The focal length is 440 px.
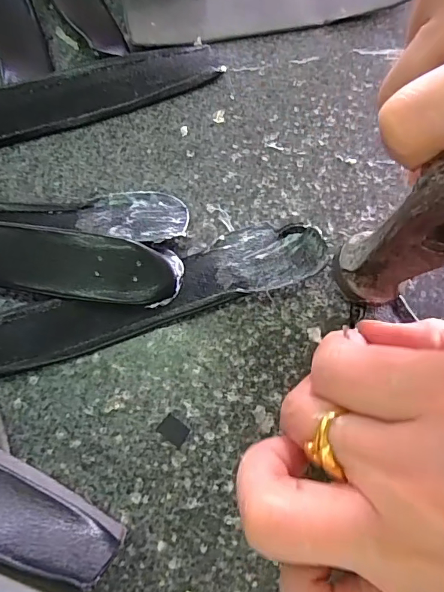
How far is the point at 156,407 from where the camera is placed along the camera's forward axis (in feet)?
0.563

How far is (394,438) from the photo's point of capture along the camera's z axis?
4.49 inches

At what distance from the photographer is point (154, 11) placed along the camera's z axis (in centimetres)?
22.2

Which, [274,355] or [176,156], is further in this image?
[176,156]

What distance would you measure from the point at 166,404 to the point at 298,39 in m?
0.194

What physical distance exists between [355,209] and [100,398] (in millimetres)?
132

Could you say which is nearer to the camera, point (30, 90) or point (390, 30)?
point (30, 90)

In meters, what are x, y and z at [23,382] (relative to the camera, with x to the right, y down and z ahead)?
(-0.075, 0.032, 0.176)

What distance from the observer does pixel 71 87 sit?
0.199 meters

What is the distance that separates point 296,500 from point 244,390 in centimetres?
6.0

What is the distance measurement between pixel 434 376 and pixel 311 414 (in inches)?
1.49

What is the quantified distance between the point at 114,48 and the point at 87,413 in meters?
0.170

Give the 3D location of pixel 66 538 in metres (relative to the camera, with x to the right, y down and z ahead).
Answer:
(-0.045, 0.071, 0.140)

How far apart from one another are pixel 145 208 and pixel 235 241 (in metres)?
0.043

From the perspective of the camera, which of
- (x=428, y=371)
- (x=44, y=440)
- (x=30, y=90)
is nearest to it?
(x=428, y=371)

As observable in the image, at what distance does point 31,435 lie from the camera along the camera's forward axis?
0.171 meters

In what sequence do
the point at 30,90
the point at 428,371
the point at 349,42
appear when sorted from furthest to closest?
1. the point at 349,42
2. the point at 30,90
3. the point at 428,371

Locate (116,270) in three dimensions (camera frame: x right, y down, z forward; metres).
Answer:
(-0.041, -0.010, 0.174)

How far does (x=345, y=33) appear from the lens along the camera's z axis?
0.727ft

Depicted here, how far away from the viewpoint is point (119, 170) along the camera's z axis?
201 mm

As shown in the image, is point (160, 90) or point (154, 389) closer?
point (154, 389)

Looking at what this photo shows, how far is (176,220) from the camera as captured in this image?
18.8 centimetres

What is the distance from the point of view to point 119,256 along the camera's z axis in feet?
0.575
